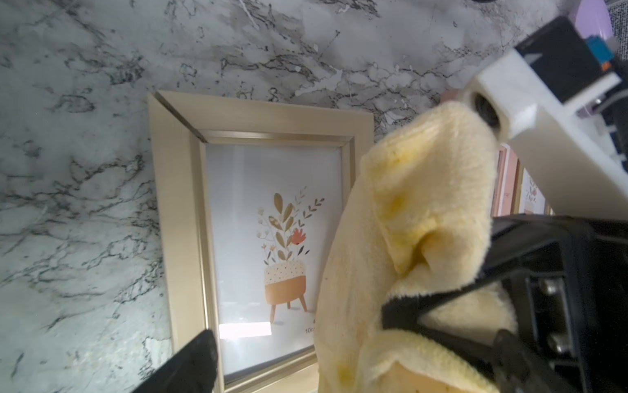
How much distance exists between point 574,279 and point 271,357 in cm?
19.3

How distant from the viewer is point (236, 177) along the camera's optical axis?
188 mm

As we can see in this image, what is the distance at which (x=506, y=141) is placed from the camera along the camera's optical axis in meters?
0.107

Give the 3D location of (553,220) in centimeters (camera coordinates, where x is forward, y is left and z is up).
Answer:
(9.7, -9.3, -0.9)

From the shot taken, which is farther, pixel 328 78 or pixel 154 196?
pixel 328 78

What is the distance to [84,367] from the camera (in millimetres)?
166

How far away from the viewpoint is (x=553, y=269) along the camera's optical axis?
85mm

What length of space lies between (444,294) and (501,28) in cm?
37.1

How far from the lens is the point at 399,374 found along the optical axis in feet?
0.337

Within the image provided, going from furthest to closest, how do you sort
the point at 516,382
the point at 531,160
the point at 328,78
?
the point at 328,78 > the point at 531,160 > the point at 516,382

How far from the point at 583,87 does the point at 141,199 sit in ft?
0.715

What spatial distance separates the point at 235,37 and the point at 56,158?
11.4 cm

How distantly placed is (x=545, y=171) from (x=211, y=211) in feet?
0.592

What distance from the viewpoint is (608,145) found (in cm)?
9.6

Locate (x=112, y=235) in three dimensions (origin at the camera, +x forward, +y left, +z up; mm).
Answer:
(166, 109, -19)

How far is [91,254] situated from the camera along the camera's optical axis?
6.41 inches

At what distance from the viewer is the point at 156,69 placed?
16.7 centimetres

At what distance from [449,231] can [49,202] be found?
18.8 centimetres

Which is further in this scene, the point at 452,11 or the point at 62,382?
the point at 452,11

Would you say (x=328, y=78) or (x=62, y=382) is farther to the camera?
(x=328, y=78)

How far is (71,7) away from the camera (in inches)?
5.89

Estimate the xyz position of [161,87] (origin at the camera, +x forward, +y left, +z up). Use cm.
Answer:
(16.9, 8.7, 5.9)

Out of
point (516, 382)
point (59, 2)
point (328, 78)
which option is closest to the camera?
point (516, 382)
